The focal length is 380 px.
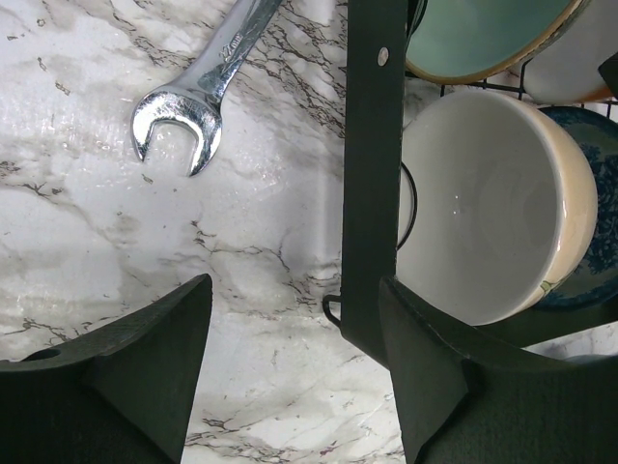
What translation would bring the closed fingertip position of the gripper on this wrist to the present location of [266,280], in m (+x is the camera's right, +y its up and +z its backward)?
(-0.021, -0.008, -0.082)

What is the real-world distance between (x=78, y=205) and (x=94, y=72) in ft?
0.210

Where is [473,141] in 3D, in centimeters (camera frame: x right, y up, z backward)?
(8.1, 4.8, -19.0)

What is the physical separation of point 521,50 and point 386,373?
0.220m

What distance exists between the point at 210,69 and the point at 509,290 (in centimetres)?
18.2

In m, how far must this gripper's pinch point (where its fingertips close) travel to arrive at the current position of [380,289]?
0.034

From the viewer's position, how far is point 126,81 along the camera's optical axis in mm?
185

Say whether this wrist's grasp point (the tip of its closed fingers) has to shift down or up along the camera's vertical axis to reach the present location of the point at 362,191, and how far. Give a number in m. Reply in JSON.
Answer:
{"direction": "up", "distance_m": 0.042}

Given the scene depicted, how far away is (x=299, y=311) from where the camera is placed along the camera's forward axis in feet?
0.798

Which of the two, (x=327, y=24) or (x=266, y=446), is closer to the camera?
(x=327, y=24)

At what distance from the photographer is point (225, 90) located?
7.96 inches

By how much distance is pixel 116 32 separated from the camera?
18.1cm

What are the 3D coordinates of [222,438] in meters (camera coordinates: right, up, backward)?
(-0.056, -0.125, -0.233)

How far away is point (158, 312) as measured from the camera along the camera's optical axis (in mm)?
104

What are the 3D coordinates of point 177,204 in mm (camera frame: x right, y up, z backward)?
(-73, 17, -203)

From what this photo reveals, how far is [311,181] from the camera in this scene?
9.21 inches

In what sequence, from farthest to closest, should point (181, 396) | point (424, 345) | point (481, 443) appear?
point (181, 396)
point (424, 345)
point (481, 443)

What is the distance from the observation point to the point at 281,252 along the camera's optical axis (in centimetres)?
23.2

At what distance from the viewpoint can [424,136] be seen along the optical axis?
208 millimetres

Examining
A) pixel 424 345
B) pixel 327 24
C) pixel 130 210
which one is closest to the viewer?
pixel 424 345

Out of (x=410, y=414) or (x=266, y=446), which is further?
(x=266, y=446)

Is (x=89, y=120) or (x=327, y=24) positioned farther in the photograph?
(x=327, y=24)

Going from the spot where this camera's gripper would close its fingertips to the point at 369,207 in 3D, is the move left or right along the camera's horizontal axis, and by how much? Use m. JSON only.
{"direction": "right", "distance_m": 0.035}

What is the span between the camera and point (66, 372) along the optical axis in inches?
2.40

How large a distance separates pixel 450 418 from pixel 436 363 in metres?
0.011

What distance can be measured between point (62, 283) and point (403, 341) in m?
0.168

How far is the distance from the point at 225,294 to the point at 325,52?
15.6 cm
